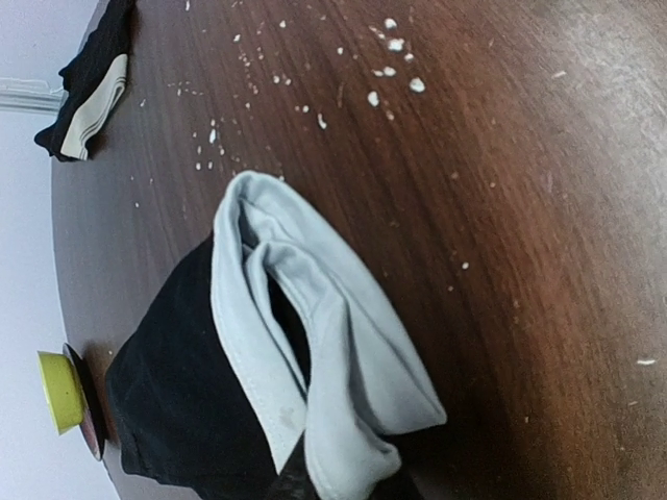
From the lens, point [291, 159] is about 10.8 centimetres away.
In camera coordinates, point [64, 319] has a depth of 43.3 centimetres.
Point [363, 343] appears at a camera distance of 8.2 centimetres.
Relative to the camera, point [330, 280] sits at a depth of 8.8 centimetres.
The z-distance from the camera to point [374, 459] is 6.7 centimetres.
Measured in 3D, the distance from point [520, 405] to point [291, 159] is 9.5 centimetres.
